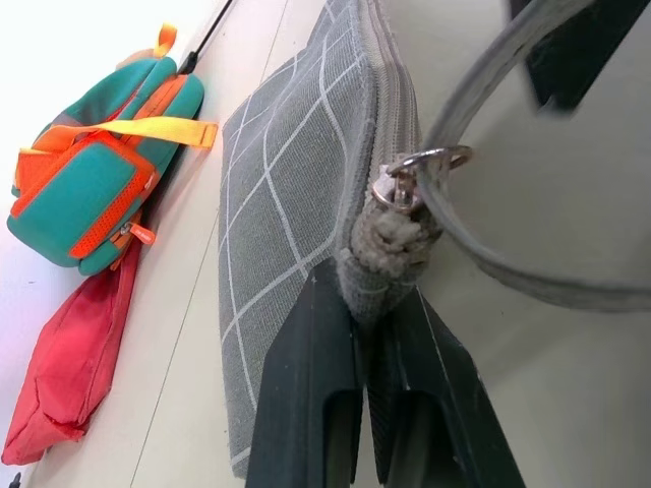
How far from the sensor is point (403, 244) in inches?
2.39

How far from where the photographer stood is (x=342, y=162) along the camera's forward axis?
11.4 centimetres

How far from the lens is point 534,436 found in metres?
0.088

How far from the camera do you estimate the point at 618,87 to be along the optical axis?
0.321ft

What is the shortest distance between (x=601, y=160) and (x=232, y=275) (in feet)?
0.378

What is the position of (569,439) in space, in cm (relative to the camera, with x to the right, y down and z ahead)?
(5.2, 4.1, 8.3)

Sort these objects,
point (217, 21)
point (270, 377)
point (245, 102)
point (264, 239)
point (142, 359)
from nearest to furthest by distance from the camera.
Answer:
point (270, 377) < point (264, 239) < point (245, 102) < point (142, 359) < point (217, 21)

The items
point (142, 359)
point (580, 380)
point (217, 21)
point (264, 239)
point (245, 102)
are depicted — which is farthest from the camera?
point (217, 21)

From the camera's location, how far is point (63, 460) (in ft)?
1.289

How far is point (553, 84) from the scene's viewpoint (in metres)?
0.092

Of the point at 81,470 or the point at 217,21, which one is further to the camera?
the point at 217,21

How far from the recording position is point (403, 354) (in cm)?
6.1

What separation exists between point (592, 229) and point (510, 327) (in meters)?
0.031

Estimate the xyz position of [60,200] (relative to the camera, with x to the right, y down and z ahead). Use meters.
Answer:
(-0.235, -0.039, 0.356)

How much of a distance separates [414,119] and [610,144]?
1.90 inches

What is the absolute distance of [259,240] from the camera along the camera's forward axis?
13.4 centimetres

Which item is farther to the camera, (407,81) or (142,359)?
(142,359)

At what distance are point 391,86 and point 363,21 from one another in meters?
0.043

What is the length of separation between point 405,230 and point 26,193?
0.407 m

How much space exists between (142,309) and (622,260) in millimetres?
356

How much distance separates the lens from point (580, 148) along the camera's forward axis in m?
0.103

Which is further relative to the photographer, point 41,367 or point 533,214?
point 41,367

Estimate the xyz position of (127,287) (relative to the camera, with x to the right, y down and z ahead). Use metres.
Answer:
(-0.191, 0.042, 0.392)
